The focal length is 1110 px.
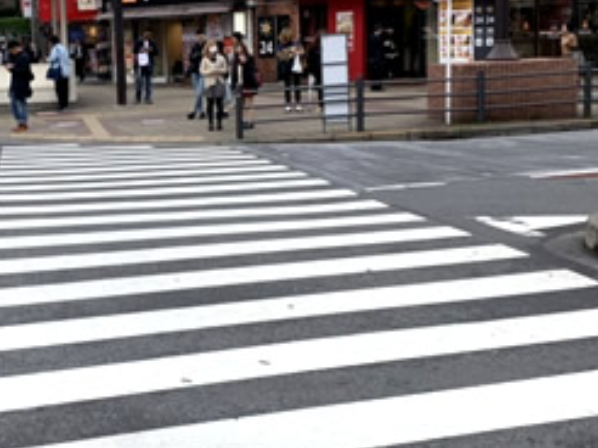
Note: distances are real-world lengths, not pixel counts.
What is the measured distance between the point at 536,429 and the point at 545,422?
11 centimetres

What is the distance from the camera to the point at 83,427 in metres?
4.80

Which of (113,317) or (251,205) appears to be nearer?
(113,317)

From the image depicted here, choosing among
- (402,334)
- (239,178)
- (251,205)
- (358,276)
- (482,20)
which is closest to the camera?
(402,334)

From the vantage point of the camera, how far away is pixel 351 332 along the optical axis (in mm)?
6427

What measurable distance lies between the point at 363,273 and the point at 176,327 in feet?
6.36

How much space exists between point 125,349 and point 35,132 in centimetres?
1631

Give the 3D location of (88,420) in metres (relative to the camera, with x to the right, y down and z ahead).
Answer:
(-0.94, 0.88, 4.90)

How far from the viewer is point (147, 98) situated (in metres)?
30.0

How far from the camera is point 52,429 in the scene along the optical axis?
15.6 feet

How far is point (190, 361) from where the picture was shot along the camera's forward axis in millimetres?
5808

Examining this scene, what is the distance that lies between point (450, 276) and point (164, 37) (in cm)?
3474

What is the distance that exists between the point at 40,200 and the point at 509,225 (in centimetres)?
506

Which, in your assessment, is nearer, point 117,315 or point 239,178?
point 117,315

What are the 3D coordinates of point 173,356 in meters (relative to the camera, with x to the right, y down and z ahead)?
(-0.67, 0.71, 5.90)

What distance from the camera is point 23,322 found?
6573mm

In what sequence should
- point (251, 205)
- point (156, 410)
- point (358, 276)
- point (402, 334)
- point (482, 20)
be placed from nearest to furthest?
1. point (156, 410)
2. point (402, 334)
3. point (358, 276)
4. point (251, 205)
5. point (482, 20)

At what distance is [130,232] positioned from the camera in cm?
979

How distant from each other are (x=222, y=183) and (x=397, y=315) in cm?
690

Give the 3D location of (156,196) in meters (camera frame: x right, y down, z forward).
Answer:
(-1.60, -0.31, 12.29)

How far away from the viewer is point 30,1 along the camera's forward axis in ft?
160

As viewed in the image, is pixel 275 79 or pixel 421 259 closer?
pixel 421 259

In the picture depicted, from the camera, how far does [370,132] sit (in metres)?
19.5
